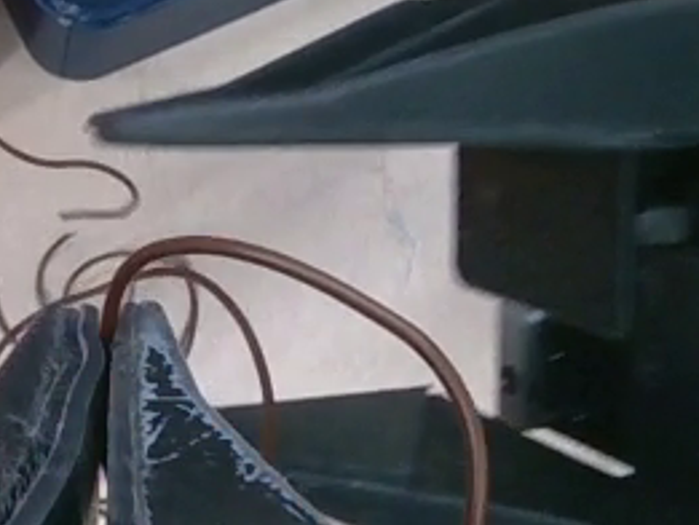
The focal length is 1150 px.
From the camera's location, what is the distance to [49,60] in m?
0.39

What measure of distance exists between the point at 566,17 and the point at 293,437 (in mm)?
90

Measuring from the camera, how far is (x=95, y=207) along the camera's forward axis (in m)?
0.40

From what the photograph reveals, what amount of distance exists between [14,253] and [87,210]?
0.03 meters

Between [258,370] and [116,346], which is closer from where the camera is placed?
[116,346]

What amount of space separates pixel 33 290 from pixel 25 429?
0.31m

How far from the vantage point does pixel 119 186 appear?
0.41 m

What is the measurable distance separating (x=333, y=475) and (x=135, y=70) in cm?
25.6

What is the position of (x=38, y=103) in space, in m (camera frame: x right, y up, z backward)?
(-0.113, 0.057, -0.403)

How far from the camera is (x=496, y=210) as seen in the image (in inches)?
9.29

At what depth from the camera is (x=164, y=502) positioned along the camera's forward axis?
83mm

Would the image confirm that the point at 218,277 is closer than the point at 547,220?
No

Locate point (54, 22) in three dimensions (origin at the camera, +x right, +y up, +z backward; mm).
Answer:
(-96, 78, -361)

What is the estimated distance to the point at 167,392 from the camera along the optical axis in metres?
0.11

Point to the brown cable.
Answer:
[298,271]

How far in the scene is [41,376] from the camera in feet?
0.36

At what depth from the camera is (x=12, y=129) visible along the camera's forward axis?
0.40 metres
